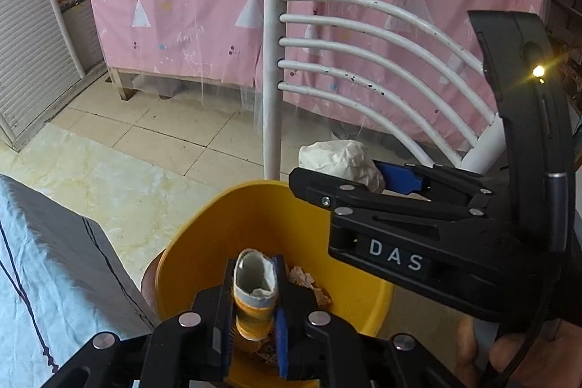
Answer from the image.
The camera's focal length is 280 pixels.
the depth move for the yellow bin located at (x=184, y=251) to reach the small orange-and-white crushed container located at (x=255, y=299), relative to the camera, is closer
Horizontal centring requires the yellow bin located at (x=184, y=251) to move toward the right.
